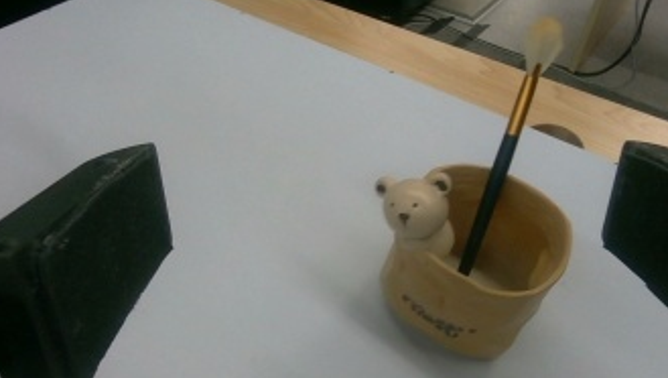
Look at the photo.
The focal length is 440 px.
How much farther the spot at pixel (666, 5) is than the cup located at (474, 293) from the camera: 61 inches.
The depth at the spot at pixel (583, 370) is 9 inches.
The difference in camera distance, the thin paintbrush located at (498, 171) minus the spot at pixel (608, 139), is -6 inches.
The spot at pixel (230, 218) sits 12 inches from the camera.
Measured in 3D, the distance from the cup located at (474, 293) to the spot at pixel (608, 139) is 10 inches.
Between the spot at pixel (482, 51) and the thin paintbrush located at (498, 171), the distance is 62 inches.
